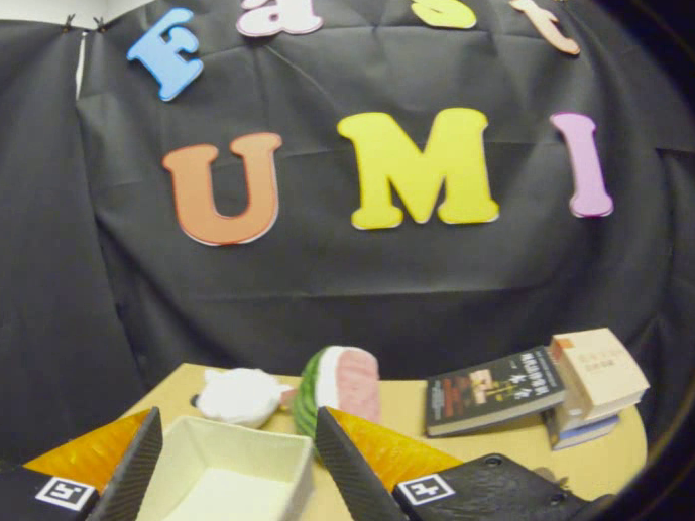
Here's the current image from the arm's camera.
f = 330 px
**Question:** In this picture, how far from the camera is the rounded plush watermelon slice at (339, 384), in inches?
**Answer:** I'd say 19.3 in.

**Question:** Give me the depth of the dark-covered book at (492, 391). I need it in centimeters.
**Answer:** Maybe 51.3 cm.

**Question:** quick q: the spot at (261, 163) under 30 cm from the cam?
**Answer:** nope

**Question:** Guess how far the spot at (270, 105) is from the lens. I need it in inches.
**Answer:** 29.1 in, roughly.

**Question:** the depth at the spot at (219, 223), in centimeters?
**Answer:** Depth: 80.4 cm.

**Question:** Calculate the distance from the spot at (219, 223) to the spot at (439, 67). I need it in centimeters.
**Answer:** Just about 76.4 cm.

